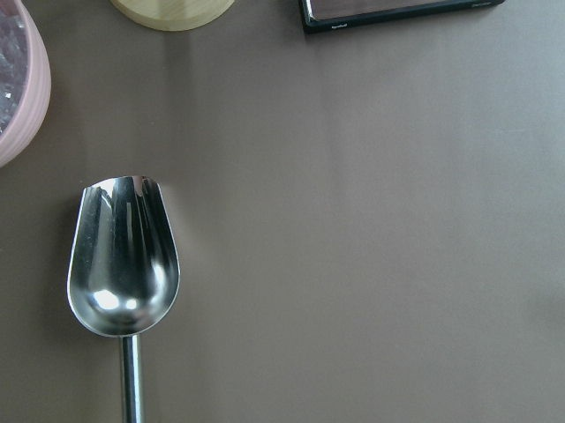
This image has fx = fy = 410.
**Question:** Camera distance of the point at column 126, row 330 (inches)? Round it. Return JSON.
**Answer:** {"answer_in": 14}

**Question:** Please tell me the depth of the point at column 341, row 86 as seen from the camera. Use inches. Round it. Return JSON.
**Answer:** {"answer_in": 16}

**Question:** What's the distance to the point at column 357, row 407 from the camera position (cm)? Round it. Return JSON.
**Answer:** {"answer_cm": 40}

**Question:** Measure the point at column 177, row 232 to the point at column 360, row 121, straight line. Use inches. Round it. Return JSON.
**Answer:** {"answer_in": 8}

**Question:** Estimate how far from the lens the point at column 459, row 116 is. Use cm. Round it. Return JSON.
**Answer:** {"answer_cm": 41}

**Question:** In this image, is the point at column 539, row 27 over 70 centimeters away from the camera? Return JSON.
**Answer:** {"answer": false}

